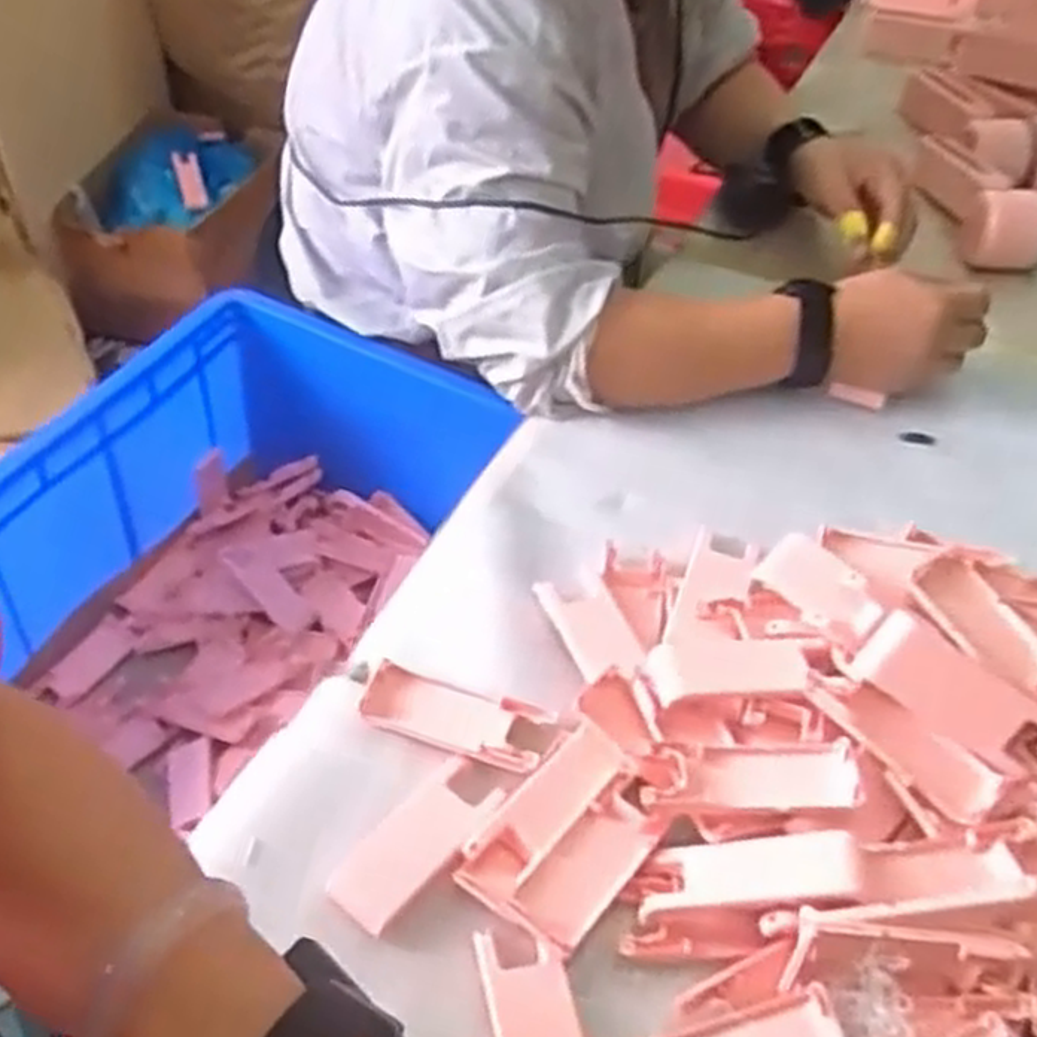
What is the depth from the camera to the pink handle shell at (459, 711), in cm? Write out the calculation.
Edges: (362, 688), (552, 745)
Physical size parallel to the image plane ≈ 10.8 cm
Apparent size = √((552 - 362)² + (745 - 688)²) = 198 px
Focal length ≈ 1120 px
Distance from the camera = focal length · physical size / apparent size = 1120 · 10.8 / 198 = 61.1 cm
